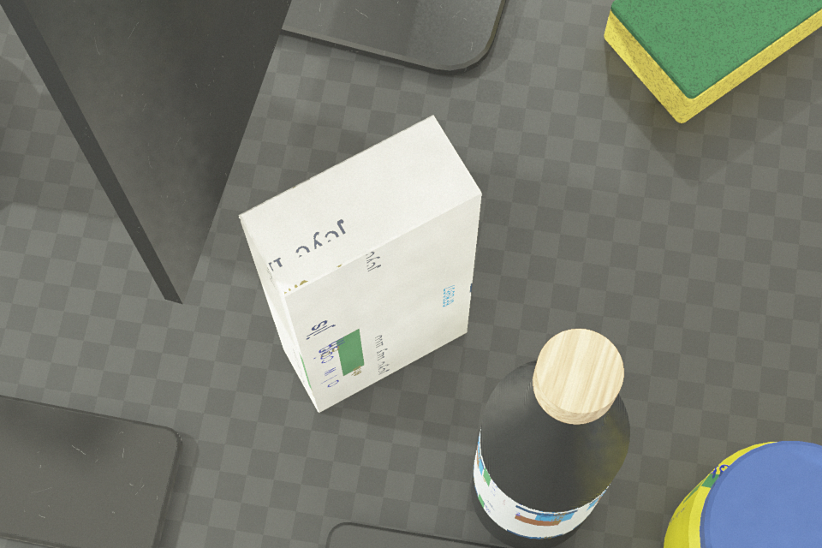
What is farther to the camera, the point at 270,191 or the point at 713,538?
the point at 270,191

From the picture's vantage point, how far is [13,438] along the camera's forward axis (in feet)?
2.342

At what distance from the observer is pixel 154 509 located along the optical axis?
0.702 m

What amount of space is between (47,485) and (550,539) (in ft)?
0.813

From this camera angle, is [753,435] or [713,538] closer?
[713,538]

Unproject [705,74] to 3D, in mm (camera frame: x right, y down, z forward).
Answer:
(152, -104, 744)

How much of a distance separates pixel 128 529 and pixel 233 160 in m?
0.200

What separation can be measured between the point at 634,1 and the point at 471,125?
0.355 feet

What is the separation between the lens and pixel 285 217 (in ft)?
1.812

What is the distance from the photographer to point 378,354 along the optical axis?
68.5cm

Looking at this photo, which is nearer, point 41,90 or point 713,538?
point 713,538

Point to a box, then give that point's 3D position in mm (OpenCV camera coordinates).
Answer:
[369, 261], at (-16, -5, 558)

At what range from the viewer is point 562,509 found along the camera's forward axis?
0.587 metres

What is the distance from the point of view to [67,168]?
76.9 centimetres

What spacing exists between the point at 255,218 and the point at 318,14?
264mm

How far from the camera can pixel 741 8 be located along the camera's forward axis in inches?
29.77

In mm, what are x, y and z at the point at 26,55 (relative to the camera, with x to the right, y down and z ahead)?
(-212, -121, 791)

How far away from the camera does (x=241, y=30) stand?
1.895 ft
